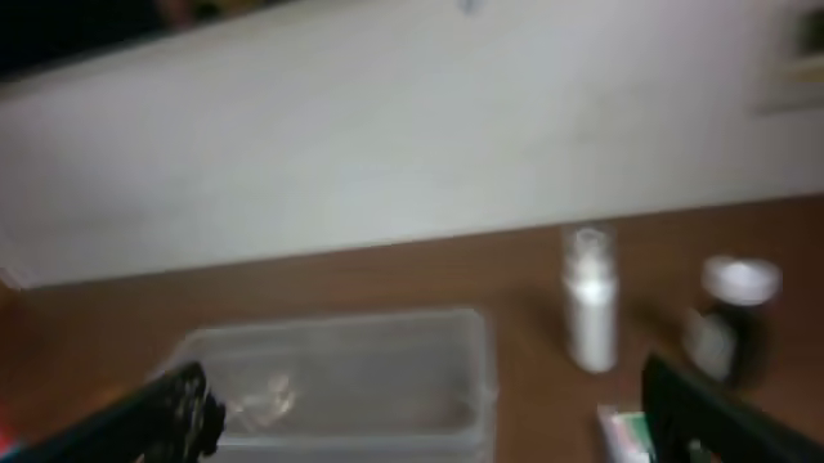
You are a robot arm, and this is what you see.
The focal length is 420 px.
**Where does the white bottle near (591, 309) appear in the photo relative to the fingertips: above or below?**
Above

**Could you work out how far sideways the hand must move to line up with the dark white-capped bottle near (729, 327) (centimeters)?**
26.3 centimeters to the right

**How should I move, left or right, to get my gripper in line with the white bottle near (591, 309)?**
Right

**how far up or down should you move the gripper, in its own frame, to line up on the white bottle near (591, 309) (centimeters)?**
14.6 centimeters down

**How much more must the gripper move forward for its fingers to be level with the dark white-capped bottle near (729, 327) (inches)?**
8.1 inches

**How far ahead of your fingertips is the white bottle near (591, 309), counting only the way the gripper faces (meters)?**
0.236 meters

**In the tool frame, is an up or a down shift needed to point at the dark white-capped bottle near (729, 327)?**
Down

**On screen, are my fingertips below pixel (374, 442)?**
No

